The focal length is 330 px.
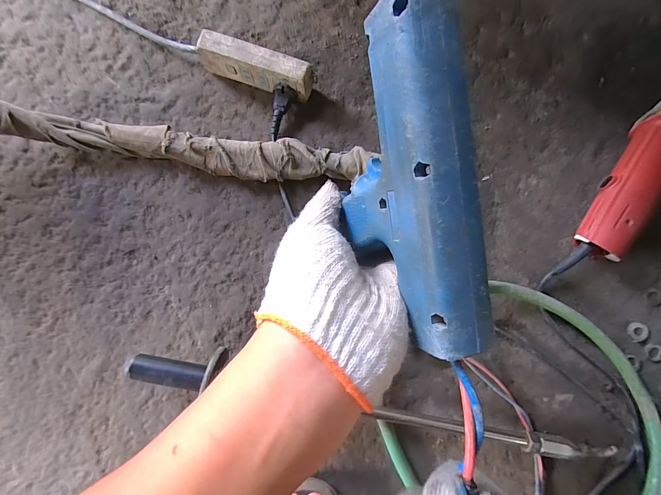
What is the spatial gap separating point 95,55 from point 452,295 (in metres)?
0.606

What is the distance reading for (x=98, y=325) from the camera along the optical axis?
430 mm

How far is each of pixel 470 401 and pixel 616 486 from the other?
445mm

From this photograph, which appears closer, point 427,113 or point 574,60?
point 427,113

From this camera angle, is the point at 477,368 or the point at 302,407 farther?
the point at 477,368

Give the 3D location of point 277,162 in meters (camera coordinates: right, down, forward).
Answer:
(-0.070, -0.113, 0.434)

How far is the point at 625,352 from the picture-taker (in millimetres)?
433

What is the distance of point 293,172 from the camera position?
43.8cm

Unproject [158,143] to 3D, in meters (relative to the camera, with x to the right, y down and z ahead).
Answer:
(-0.231, -0.140, 0.438)

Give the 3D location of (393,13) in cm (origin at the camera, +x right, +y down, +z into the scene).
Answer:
(2.8, -10.2, 14.3)

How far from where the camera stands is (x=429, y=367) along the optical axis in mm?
428

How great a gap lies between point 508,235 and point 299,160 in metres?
0.306

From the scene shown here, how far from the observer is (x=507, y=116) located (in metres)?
0.479

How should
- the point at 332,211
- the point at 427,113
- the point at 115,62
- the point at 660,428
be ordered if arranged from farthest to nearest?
the point at 115,62 → the point at 660,428 → the point at 332,211 → the point at 427,113

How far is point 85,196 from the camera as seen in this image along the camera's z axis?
45.2cm

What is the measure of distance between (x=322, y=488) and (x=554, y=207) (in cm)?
47.7

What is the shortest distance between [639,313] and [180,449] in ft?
1.845

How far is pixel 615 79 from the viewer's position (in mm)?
502

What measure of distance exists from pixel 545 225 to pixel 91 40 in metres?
0.712

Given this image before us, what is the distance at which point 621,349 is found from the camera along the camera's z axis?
431mm

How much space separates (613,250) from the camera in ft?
1.312

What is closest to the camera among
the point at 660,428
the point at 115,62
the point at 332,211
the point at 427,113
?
the point at 427,113

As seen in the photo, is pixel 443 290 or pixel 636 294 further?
pixel 636 294
